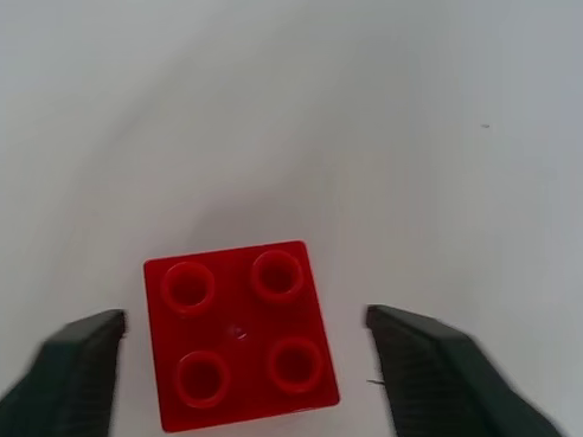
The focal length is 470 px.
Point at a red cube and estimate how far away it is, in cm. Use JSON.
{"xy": [239, 344], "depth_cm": 9.6}
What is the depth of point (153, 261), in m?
0.101
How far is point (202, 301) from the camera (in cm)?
9.8
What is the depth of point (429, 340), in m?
0.078
